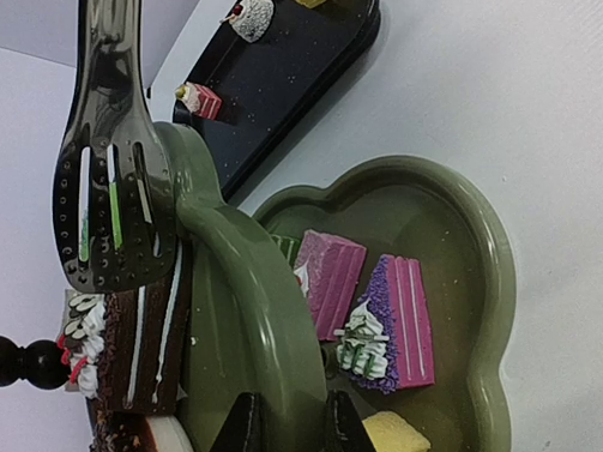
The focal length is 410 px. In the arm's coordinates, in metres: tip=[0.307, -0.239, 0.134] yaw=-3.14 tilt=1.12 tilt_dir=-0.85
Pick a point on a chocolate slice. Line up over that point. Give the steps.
Chocolate slice: at (145, 338)
Going straight down, the gripper lands at: (515, 357)
Offset right in the picture ~ -0.054 m
Offset up in the picture ~ 0.015 m
Picture right, in the arm's axes = (cos(yaw), sin(yaw)) = (cos(-3.14), sin(-3.14)) = (-1.000, -0.002)
Picture up, in the arm's axes = (-sin(yaw), cos(yaw)) = (0.002, -1.000)
Move = offset right * picture right + offset up * picture up = -0.054 * (-1.000, -0.002) + 0.015 * (0.002, -1.000) = (0.054, -0.015) m
New position = tip + move = (0.307, -0.239) + (0.054, -0.015) = (0.361, -0.254) m
Length of the move = sqrt(0.054**2 + (-0.015)**2) = 0.056 m
Lined up already (within 0.02 m)? 0.056 >= 0.02, so no
